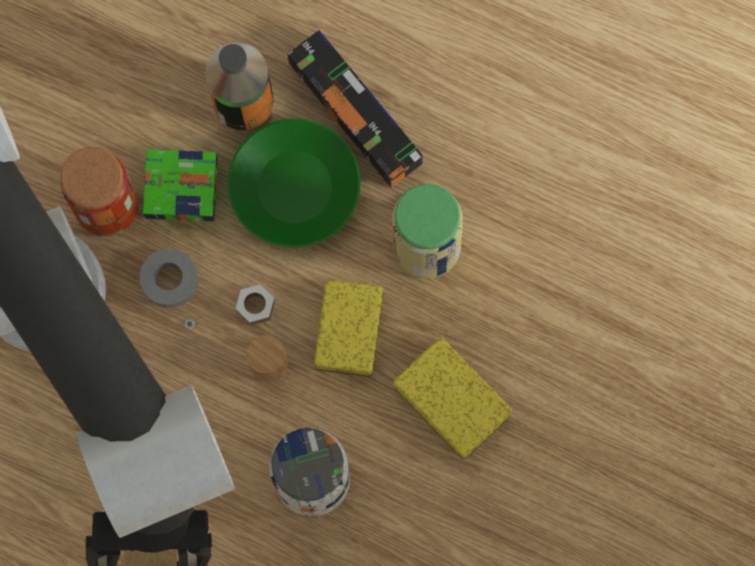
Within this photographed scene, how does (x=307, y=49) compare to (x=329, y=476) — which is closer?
(x=329, y=476)

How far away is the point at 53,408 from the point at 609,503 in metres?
0.63

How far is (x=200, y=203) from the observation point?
2.74 meters

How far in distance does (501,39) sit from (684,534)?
1.970 ft

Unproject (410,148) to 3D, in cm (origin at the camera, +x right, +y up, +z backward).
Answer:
(3.7, 15.1, -273.9)

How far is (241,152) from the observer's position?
9.050 ft

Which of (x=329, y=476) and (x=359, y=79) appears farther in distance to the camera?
(x=359, y=79)

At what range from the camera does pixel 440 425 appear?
267.7cm

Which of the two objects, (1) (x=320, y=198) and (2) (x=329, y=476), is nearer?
(2) (x=329, y=476)

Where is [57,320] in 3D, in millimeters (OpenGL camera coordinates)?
(-288, -34, -2207)

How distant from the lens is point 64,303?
2.21m

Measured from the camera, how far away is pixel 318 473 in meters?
2.58

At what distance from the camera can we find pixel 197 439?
2.22 m

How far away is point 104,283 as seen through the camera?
2744 mm

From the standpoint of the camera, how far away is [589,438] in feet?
8.87

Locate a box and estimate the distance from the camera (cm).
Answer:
(355, 108), 275.0 cm

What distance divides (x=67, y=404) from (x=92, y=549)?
213mm

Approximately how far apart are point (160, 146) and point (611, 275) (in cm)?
53.2
